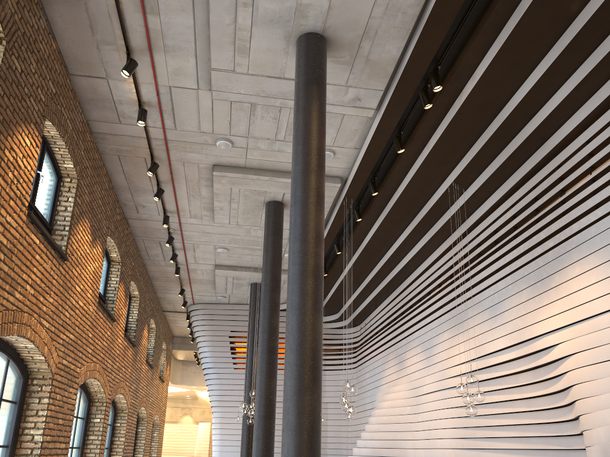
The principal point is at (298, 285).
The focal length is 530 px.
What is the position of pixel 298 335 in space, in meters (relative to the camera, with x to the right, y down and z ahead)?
(-0.01, 0.48, 5.08)

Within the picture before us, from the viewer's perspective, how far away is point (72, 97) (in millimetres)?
7451

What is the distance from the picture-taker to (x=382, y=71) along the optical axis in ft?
22.2

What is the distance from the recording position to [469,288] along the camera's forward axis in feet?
30.6

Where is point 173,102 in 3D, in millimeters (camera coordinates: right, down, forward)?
(-1850, -2688, 7722)

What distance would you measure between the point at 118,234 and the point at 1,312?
557 centimetres

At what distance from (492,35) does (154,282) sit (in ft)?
40.7

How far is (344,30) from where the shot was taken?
6.13 metres

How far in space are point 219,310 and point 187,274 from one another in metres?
3.14

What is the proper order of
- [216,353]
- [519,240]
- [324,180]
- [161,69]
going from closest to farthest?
[324,180]
[161,69]
[519,240]
[216,353]

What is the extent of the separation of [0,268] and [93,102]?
3381 millimetres

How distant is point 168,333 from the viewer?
21643 millimetres

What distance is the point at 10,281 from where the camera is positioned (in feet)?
19.0

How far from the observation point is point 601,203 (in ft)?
20.0

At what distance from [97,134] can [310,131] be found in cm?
449

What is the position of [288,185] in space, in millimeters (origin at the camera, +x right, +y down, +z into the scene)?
(-202, -1847, 9755)

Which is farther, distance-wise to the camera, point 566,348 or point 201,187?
point 201,187

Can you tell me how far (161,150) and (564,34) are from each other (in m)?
6.18

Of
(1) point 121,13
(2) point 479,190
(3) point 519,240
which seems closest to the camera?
(1) point 121,13

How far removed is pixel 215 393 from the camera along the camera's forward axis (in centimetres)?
1772

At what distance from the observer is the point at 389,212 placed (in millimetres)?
10143

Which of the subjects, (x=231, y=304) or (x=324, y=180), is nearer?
(x=324, y=180)

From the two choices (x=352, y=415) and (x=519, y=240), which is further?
(x=352, y=415)
